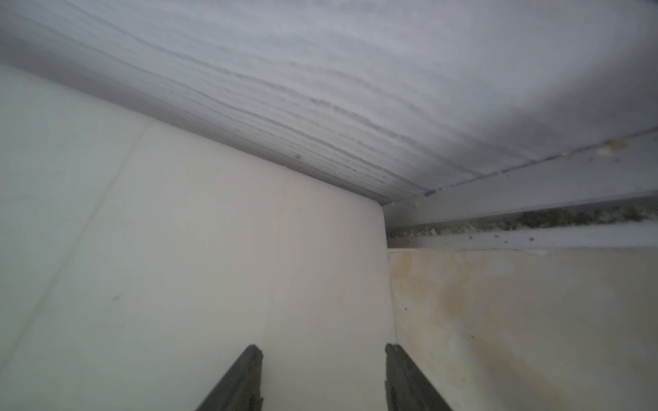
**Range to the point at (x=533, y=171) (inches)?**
3.5 in.

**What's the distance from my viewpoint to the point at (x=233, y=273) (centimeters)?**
10.4 cm.

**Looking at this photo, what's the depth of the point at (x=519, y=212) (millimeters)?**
91 mm.

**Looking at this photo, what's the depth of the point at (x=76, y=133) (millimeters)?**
97 mm.

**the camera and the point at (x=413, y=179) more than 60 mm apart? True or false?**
True.

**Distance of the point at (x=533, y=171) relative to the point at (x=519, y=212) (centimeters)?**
1.5 cm.

